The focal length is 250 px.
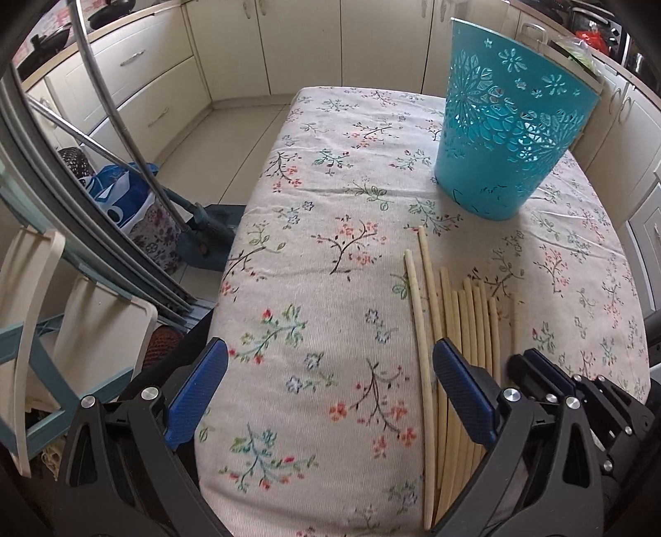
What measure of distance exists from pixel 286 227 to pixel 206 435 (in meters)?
0.161

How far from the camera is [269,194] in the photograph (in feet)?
0.702

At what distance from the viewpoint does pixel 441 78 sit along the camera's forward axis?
2.666 ft

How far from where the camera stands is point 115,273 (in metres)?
0.340

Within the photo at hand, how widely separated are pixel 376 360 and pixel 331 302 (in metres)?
0.047

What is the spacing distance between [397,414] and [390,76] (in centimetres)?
123.5

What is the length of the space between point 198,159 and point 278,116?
436 millimetres

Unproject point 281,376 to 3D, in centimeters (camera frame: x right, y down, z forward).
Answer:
(-2.8, 6.4, 14.1)

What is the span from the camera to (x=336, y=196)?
0.213 m

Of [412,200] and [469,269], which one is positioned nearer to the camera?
[469,269]

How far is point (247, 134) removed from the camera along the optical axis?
101.1 cm

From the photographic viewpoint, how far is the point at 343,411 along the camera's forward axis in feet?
0.429

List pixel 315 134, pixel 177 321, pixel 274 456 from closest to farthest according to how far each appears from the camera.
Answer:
pixel 274 456, pixel 315 134, pixel 177 321

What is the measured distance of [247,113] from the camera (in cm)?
111.3

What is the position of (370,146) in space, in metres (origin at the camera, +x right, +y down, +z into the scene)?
(0.045, -0.131, 0.248)

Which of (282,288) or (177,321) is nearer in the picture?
(282,288)

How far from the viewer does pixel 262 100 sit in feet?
3.622

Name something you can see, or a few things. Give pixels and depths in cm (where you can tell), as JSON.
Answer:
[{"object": "chopsticks", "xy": [455, 331], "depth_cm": 15.3}, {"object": "mop handle", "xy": [120, 124]}, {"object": "basket", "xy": [508, 136], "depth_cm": 12.5}, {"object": "blue bag", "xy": [124, 198]}]
